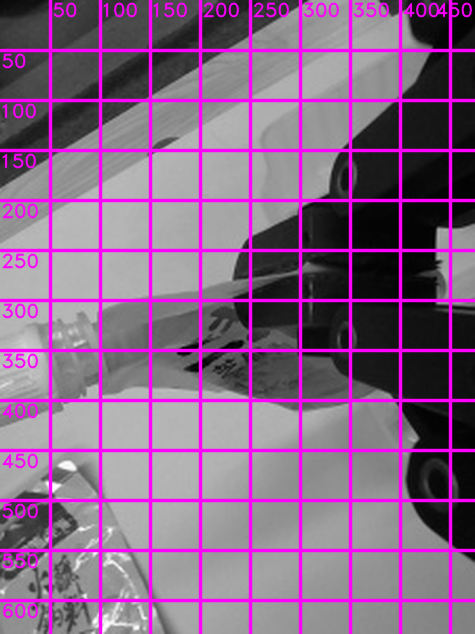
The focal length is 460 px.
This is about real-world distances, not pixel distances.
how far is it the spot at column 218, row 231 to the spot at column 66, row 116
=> Best guess: 120.8 cm.
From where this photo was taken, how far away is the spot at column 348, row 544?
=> About 29.6 cm from the camera.
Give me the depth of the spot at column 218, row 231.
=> It's roughly 39.3 cm from the lens.
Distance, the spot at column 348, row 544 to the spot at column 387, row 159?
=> Best guess: 29.5 cm.
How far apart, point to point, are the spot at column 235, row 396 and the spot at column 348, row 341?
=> It comes to 28.1 cm.
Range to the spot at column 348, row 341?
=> It's about 7.2 cm away.
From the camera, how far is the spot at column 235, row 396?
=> Maybe 34.7 cm.
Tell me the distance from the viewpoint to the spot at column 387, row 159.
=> The depth is 6.1 cm.
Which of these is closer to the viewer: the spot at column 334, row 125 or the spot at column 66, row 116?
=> It looks like the spot at column 334, row 125 is nearer.
